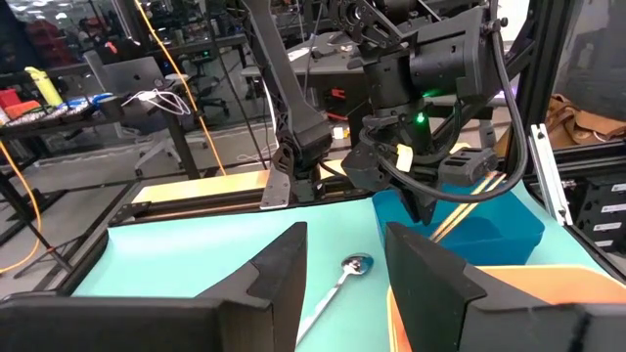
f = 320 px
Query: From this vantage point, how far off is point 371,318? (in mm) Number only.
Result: 371
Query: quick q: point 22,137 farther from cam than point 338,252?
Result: yes
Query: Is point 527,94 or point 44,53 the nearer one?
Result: point 527,94
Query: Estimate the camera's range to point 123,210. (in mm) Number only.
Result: 620
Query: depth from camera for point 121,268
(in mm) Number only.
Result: 499
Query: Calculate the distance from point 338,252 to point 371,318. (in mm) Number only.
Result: 110
